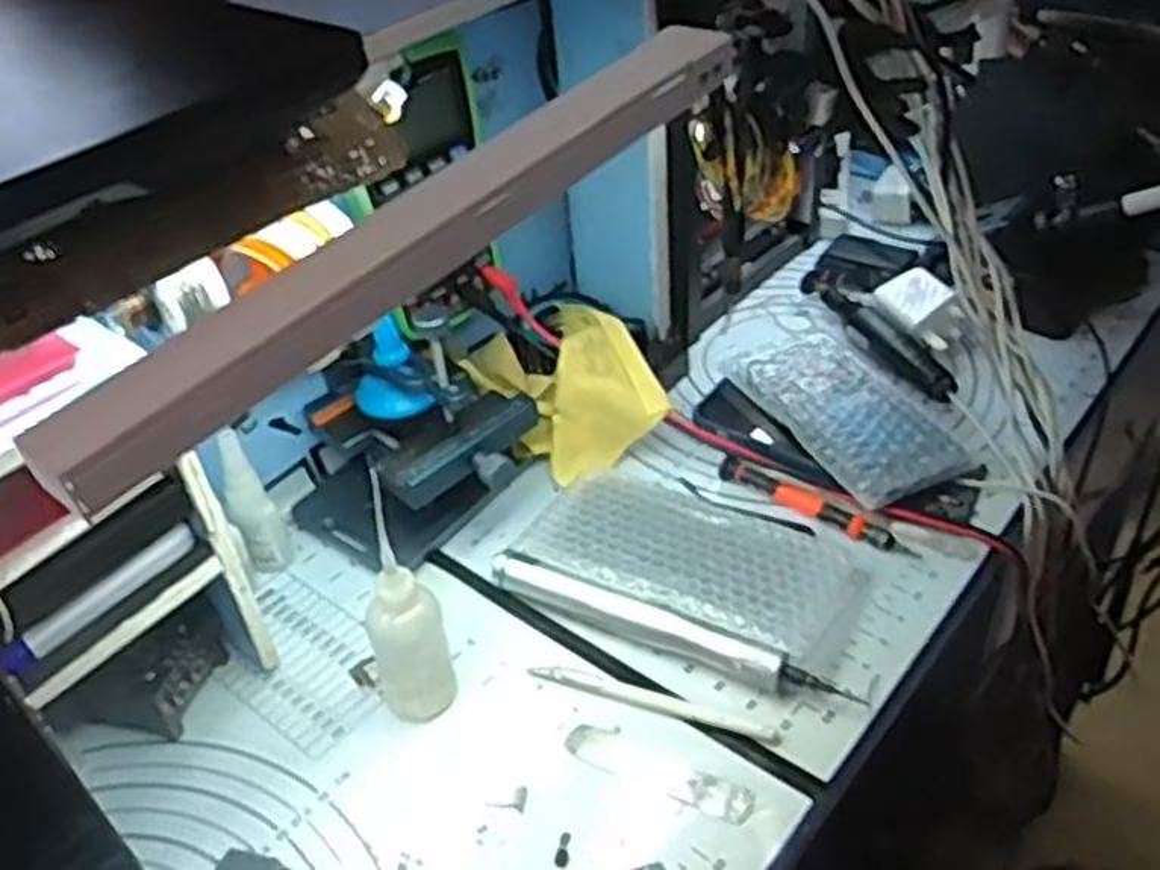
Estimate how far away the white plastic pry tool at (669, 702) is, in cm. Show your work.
Edges: (532, 667), (781, 738)
Physical size across the line of sight: about 13.4 cm
Size in pixels = sqrt((781 - 532)^2 + (738 - 667)^2) = 259 px
Focal length: about 1040 px
Distance from the camera = focal length * physical size / size in pixels = 1040 * 13.4 / 259 = 53.8 cm
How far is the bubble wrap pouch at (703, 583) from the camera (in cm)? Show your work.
Edges: (535, 516), (852, 633)
Physical size across the line of sight: about 19.1 cm
Size in pixels = sqrt((852 - 535)^2 + (633 - 516)^2) = 338 px
Distance from the camera = focal length * physical size / size in pixels = 1040 * 19.1 / 338 = 58.8 cm
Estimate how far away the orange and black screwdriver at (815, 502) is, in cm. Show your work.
Edges: (720, 465), (914, 553)
Physical size across the line of sight: about 12.9 cm
Size in pixels = sqrt((914 - 720)^2 + (553 - 465)^2) = 213 px
Distance from the camera = focal length * physical size / size in pixels = 1040 * 12.9 / 213 = 63.0 cm
